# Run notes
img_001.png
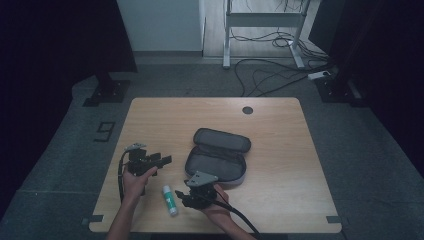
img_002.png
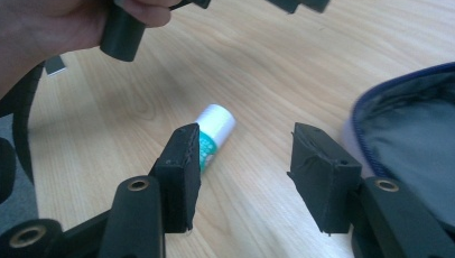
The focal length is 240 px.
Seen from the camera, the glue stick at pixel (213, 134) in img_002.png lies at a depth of 16 cm.
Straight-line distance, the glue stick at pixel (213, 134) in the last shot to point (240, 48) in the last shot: 14 cm.
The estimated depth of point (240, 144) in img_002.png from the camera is 18 cm.
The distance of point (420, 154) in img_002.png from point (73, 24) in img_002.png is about 23 cm.
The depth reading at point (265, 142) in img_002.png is 18 cm.
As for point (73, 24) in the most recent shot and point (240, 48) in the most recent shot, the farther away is point (240, 48) in the most recent shot.
